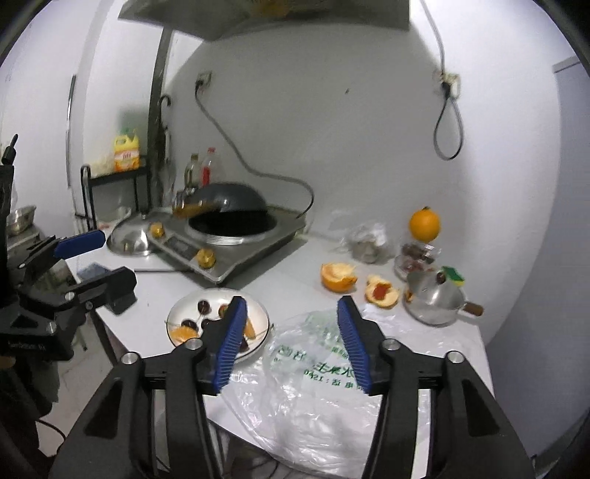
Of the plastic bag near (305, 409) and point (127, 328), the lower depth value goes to the plastic bag near (305, 409).
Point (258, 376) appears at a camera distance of 304 millimetres.
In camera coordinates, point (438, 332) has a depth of 412 millimetres.
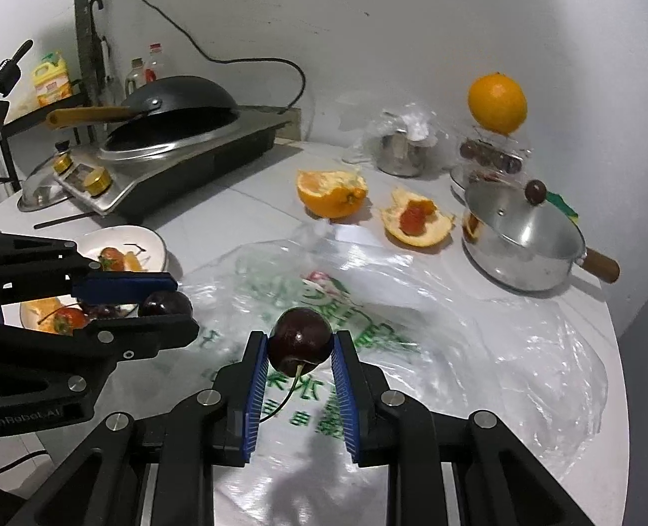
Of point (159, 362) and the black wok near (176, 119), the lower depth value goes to point (159, 362).
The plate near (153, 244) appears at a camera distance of 298 millimetres.
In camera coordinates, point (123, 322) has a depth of 109 millimetres.
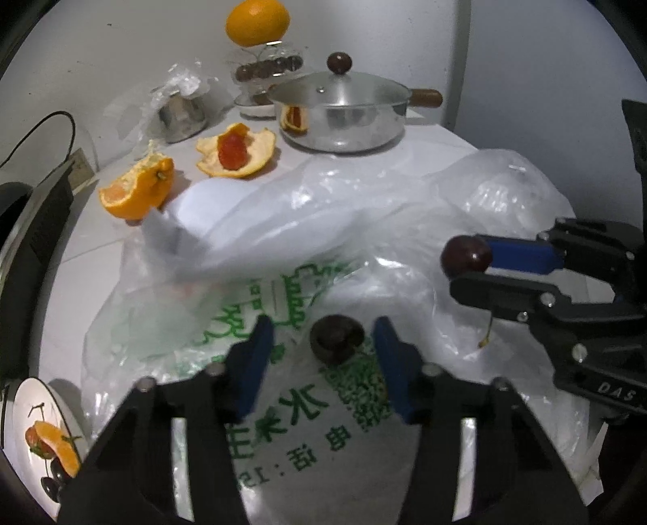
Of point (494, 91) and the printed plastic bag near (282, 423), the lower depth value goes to the printed plastic bag near (282, 423).
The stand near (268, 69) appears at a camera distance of 284 millimetres.
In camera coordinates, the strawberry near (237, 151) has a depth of 226 millimetres.
